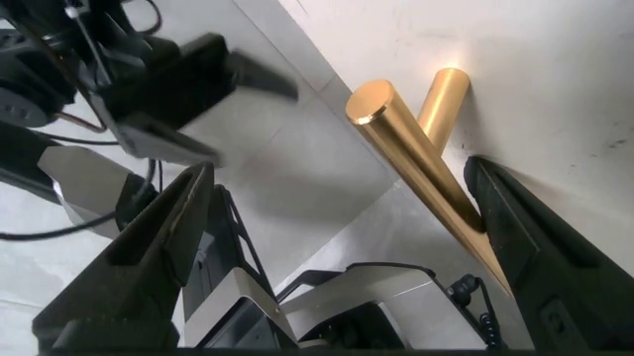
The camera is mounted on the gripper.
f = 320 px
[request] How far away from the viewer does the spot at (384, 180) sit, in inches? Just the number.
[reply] 35.0
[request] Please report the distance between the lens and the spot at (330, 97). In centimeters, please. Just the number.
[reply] 68.8
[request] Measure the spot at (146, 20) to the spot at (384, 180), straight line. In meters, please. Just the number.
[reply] 0.647
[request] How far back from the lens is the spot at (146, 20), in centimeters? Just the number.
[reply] 52.0
